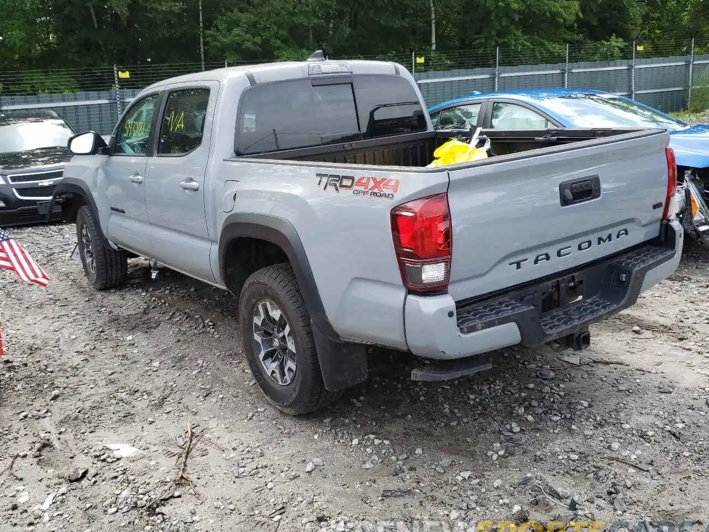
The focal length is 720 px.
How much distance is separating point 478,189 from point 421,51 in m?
25.2

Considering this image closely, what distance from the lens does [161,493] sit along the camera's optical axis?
3.68 meters

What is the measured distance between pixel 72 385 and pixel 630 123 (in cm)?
602

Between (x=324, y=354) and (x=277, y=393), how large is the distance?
2.03 feet

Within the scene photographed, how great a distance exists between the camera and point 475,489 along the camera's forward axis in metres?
3.53

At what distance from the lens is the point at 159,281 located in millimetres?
7306

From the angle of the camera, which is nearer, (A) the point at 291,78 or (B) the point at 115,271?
(A) the point at 291,78

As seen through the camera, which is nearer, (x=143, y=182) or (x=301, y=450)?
(x=301, y=450)

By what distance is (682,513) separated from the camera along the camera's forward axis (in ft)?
10.7

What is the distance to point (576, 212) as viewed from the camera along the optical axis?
3.71 metres

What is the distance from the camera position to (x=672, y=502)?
3.33 meters

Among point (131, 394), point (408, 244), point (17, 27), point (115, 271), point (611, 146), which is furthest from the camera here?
point (17, 27)

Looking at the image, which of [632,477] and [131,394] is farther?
[131,394]

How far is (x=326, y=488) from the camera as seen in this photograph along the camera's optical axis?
363 cm

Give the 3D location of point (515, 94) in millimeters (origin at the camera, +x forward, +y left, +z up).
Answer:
(7962, -1805, 1922)

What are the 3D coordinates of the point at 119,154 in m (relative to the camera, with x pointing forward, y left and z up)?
(6.12, 2.00, 0.95)

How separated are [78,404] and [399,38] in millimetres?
25906

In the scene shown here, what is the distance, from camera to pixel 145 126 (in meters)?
5.76

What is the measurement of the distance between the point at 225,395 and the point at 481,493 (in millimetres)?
1924

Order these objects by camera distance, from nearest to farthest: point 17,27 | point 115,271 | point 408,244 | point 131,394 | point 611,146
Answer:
point 408,244
point 611,146
point 131,394
point 115,271
point 17,27

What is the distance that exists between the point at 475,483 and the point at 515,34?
89.4 feet

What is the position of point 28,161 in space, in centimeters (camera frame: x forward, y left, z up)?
(1071, 484, 155)

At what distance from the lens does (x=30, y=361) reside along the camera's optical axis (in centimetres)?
553
